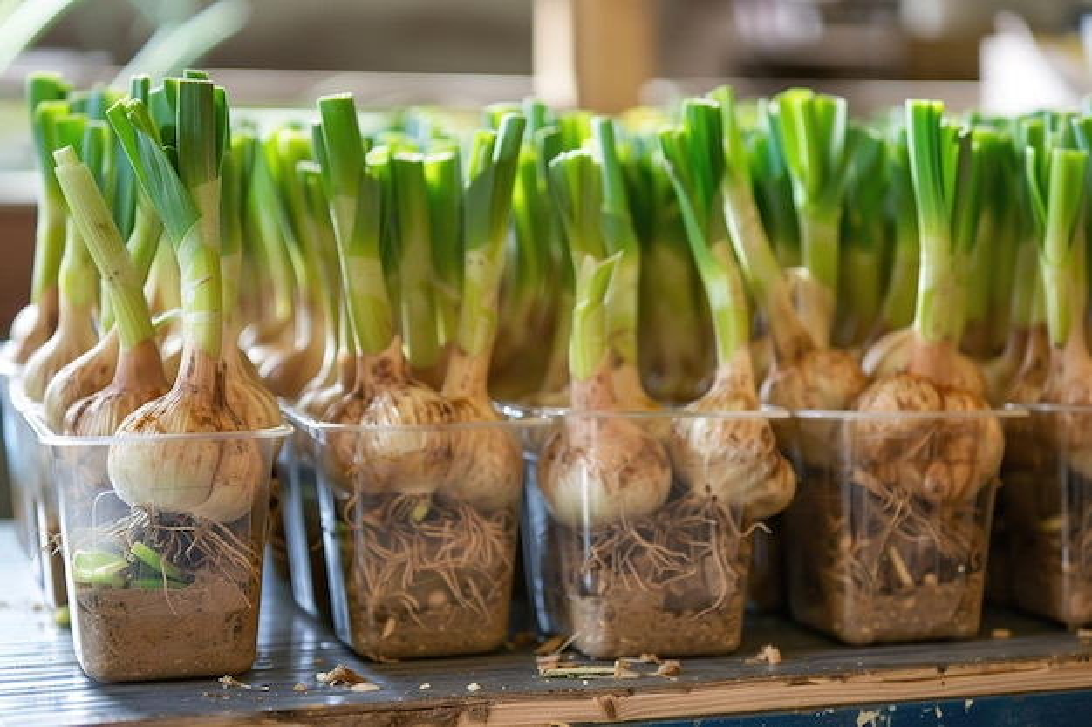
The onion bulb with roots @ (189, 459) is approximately 5.7 centimetres in width.
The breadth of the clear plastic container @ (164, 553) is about 9.5 centimetres.
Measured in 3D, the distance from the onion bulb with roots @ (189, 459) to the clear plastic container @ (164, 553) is 3.9 centimetres.
